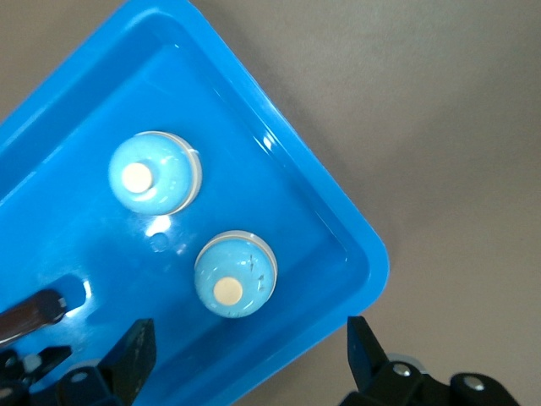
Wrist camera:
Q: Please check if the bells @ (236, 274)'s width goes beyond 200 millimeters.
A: No.
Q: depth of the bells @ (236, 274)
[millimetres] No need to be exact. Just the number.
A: 226
